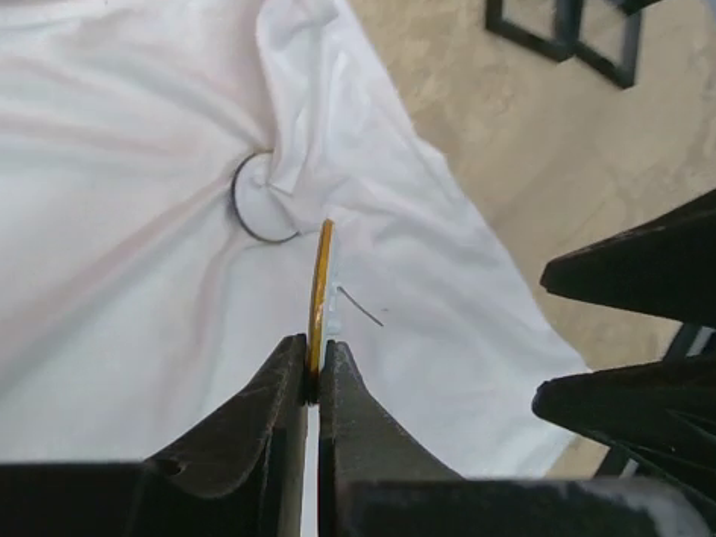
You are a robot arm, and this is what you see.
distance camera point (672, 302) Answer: 21.6 centimetres
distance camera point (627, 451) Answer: 18.2 centimetres
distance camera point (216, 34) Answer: 27.4 centimetres
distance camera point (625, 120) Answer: 43.6 centimetres
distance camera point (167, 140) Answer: 25.8 centimetres
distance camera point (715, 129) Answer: 49.9 centimetres
